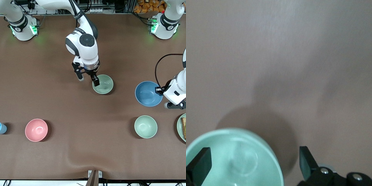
Operator: What's the left-right and up-down distance between where the gripper is pointing and the bowl @ (234, 163), in millimetres?
Robot: left by 37mm / down by 55mm
Operator: What's the along-axis gap between the gripper tips and the bowl @ (234, 163), in millimetres?
Robot: 60mm
